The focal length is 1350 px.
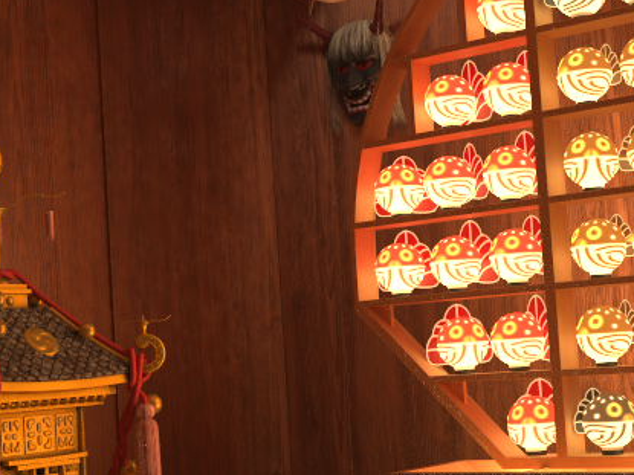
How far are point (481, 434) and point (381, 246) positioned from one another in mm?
1116

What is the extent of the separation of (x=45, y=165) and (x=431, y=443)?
4.95 feet

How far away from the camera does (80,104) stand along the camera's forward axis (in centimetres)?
410

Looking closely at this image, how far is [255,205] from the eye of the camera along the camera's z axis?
4705mm

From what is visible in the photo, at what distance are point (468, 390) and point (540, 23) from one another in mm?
1309

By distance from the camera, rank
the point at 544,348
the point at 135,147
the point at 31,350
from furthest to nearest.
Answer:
the point at 135,147 > the point at 544,348 > the point at 31,350

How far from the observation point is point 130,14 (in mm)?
4313

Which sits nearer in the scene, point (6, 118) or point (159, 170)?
point (6, 118)

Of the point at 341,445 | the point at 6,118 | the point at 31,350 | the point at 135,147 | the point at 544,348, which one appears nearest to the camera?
the point at 31,350

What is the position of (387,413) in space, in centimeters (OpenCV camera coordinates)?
(23, 58, 447)

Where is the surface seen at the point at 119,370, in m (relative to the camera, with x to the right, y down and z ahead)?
(-0.49, 0.33, 3.35)

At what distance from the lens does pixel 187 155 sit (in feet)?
14.6

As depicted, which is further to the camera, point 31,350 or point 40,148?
point 40,148

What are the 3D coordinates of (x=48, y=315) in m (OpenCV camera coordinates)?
(-0.67, 0.19, 3.37)

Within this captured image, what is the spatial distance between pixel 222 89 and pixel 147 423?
1588mm

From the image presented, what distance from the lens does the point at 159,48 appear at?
4401 mm

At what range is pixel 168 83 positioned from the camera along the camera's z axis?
4.42 m

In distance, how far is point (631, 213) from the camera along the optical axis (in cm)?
396

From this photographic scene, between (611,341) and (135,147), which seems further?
(135,147)

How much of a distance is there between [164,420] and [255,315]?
1.88ft

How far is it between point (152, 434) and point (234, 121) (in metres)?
1.57

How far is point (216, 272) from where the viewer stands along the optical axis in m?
4.50

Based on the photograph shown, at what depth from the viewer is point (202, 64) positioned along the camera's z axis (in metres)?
4.56
